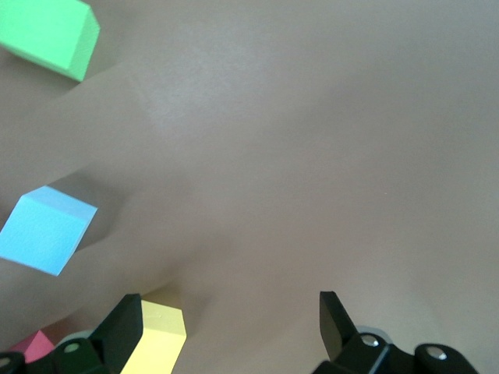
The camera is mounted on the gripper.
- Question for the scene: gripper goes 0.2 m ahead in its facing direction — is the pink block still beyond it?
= No
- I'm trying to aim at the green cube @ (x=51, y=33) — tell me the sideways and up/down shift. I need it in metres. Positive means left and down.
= (0.161, -0.182)
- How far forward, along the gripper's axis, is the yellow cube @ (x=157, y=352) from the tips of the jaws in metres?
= 0.155
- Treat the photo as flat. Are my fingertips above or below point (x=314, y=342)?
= Above
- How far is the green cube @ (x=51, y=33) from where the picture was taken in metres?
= 0.259
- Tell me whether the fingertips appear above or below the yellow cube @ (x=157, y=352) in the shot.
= Above
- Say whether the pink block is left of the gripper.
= Yes
